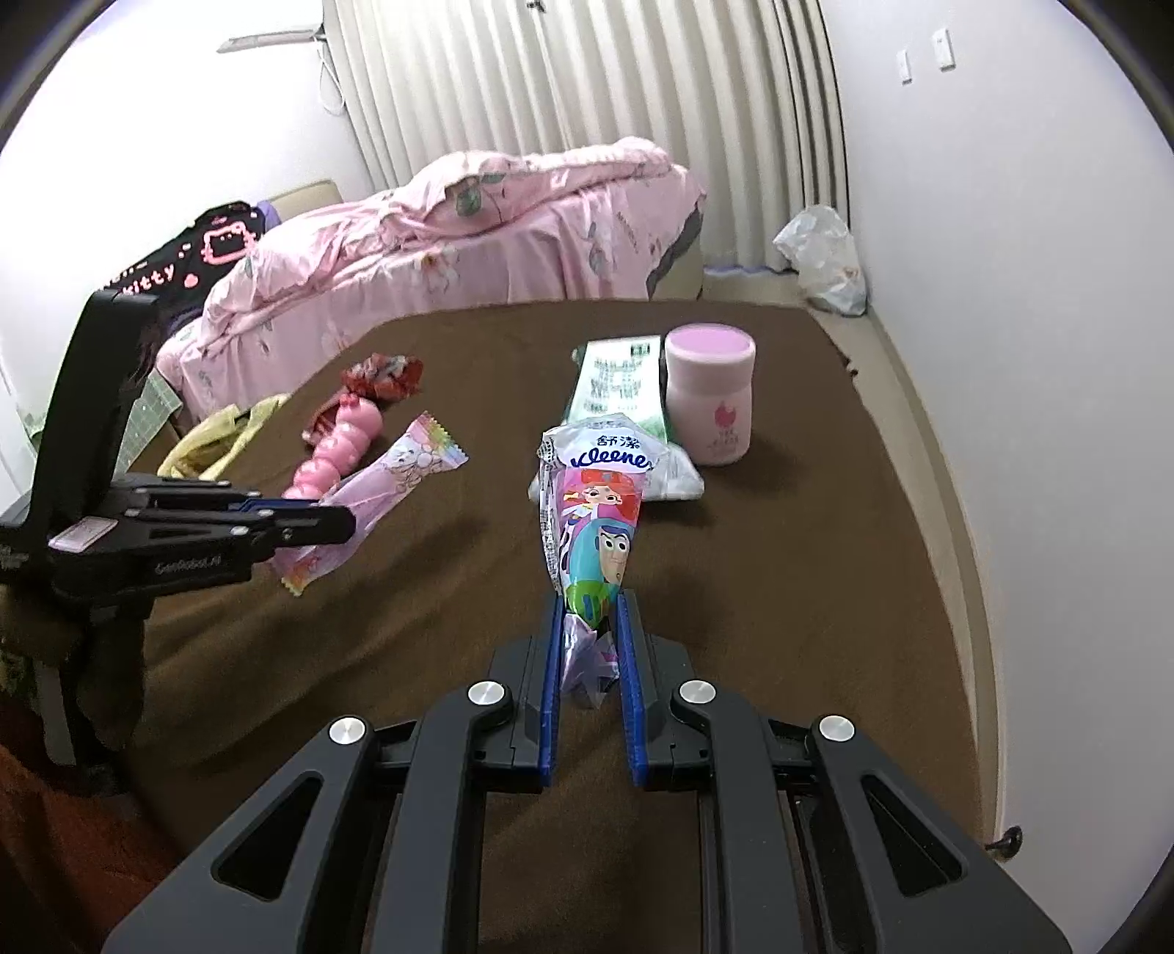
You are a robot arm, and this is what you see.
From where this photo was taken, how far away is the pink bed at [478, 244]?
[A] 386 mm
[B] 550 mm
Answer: [B]
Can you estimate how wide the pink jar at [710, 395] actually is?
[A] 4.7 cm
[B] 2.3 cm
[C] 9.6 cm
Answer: [A]
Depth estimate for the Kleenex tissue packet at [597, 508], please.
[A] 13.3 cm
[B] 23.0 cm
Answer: [A]
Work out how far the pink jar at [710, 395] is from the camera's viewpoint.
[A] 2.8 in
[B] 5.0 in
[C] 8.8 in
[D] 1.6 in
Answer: [C]
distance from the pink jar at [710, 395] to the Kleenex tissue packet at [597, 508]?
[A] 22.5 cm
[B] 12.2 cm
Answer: [B]
